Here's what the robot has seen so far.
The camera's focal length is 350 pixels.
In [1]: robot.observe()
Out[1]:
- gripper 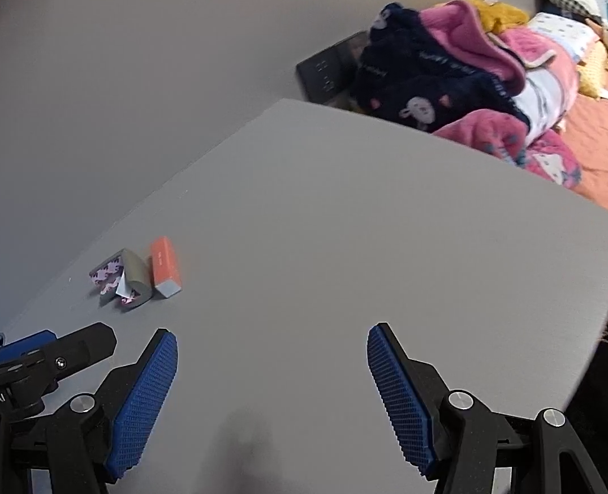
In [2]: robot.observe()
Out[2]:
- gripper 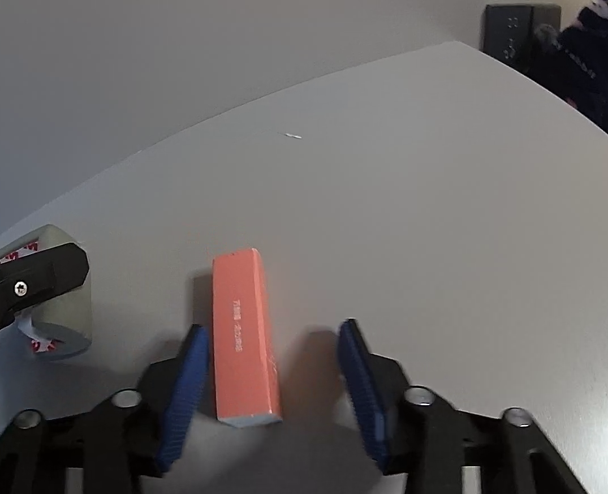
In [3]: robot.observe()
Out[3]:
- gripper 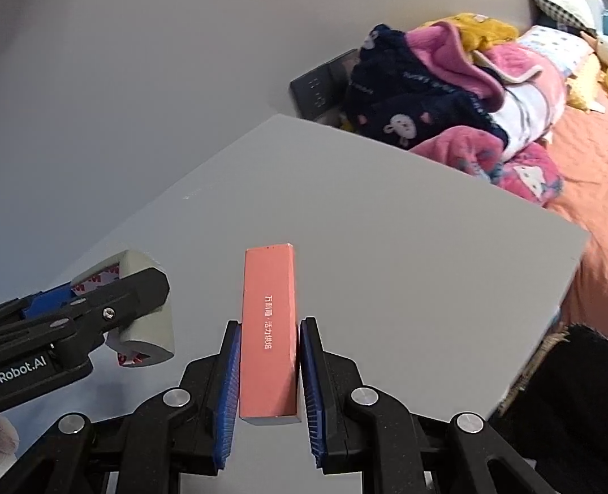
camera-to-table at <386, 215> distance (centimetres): 33
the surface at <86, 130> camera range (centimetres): 38
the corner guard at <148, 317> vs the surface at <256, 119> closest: corner guard at <148, 317>
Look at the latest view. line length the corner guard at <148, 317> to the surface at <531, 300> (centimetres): 26
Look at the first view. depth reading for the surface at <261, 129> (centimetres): 46
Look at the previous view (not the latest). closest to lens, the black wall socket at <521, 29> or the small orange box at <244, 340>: small orange box
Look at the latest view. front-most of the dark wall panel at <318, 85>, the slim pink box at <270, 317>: slim pink box
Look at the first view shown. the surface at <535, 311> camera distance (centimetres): 19
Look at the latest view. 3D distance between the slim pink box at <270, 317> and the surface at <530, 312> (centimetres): 21
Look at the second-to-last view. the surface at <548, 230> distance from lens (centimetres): 14
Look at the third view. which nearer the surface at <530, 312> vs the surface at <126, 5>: surface at <530, 312>
